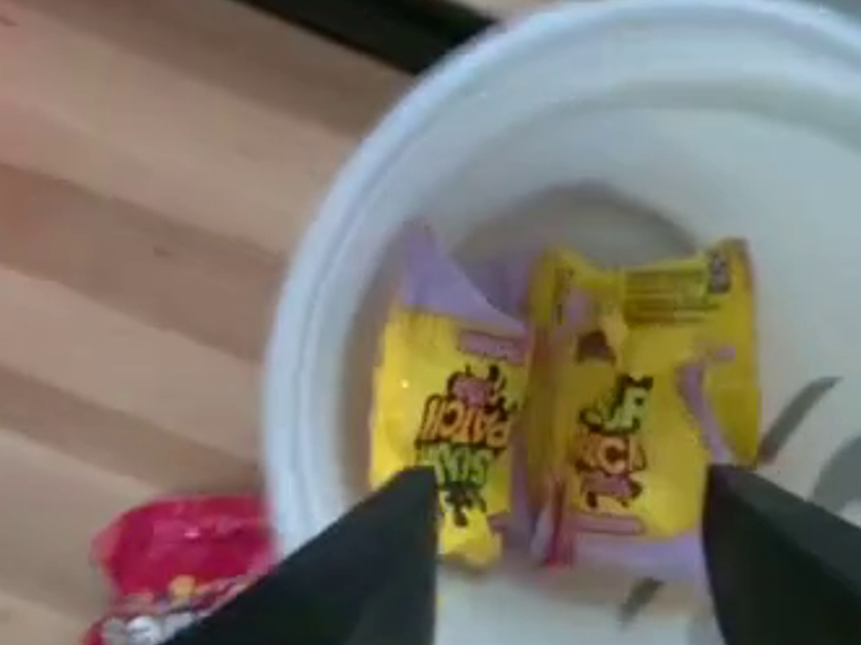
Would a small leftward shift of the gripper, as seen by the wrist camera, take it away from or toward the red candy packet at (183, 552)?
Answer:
toward
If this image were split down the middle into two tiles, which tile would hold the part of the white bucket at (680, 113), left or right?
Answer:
right
